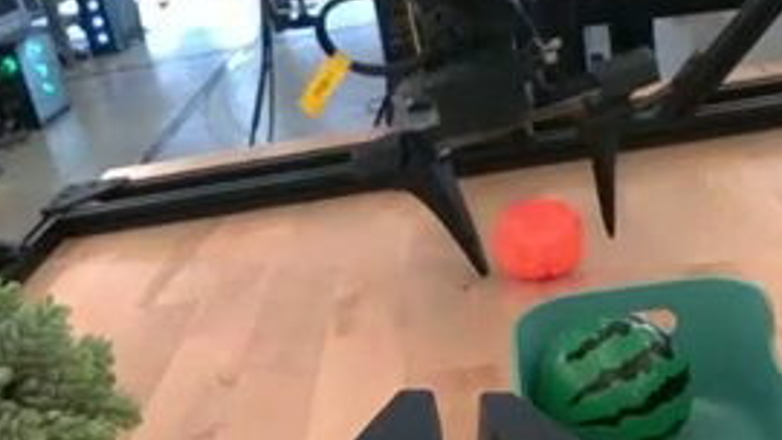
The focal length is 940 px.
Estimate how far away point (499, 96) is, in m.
0.511
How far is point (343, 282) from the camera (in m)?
0.588
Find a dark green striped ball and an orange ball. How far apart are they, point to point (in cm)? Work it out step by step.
Dark green striped ball: at (612, 395), depth ~ 34.2 cm
Orange ball: at (540, 224), depth ~ 53.3 cm
Difference across the image ~ 7.4 cm
Depth difference = 53.3 - 34.2 = 19.1 cm
Straight-line distance = sqrt(difference across the image**2 + depth difference**2) = sqrt(7.4**2 + 19.1**2) = 20.5 cm
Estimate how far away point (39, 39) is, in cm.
446.2
